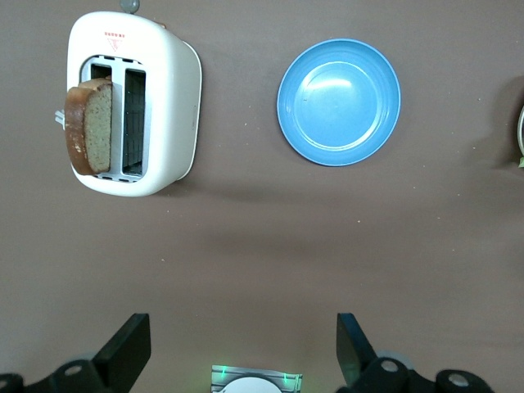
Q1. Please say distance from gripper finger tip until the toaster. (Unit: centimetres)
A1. 33cm

